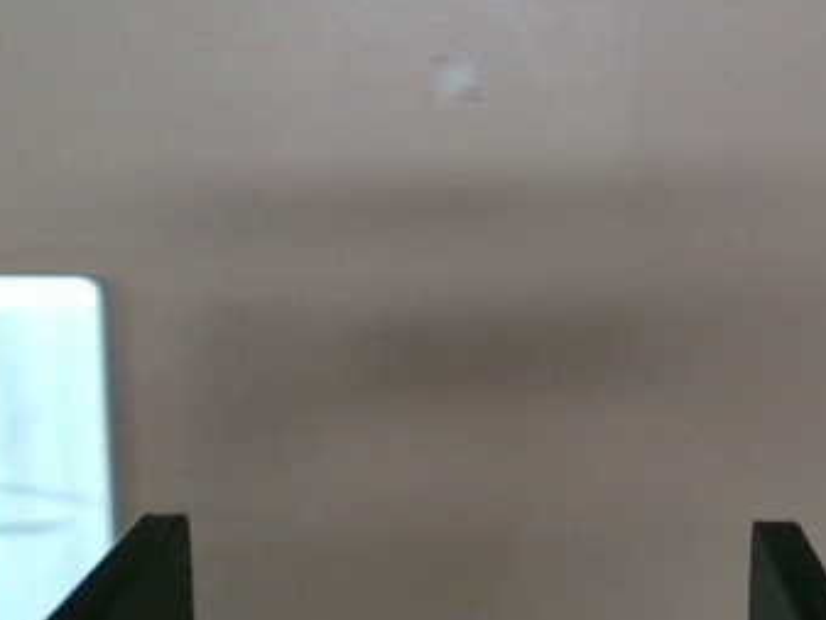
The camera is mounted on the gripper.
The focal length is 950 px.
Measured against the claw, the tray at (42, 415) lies left.
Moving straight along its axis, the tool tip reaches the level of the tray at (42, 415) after 346 millimeters.
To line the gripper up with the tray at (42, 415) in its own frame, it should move 260 millimeters to the left and 98 millimeters down.
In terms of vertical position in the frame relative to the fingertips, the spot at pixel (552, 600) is further down.
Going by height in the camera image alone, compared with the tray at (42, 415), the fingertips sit lower.
